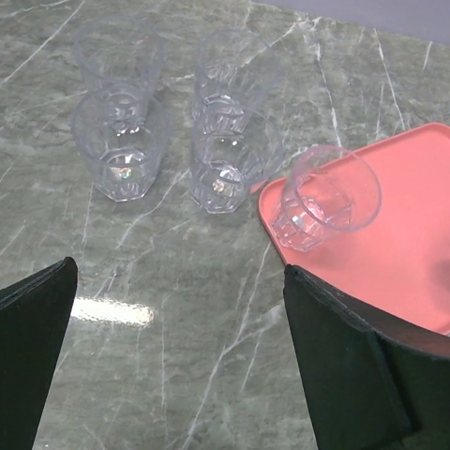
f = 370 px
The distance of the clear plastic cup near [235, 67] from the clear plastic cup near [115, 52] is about 152 mm.
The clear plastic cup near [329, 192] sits 398 mm from the camera.
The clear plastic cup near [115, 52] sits 451 mm from the camera.
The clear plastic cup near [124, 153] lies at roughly 389 mm from the camera.
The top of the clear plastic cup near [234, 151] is 32 mm above the table.
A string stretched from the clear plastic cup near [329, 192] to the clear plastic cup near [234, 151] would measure 113 mm.
